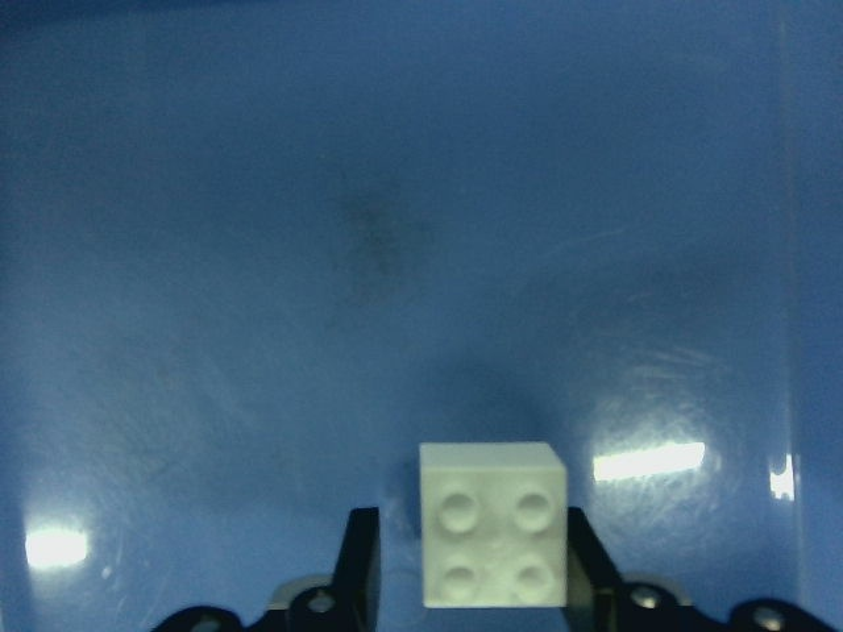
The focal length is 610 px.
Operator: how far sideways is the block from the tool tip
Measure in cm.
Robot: right: 0.3 cm
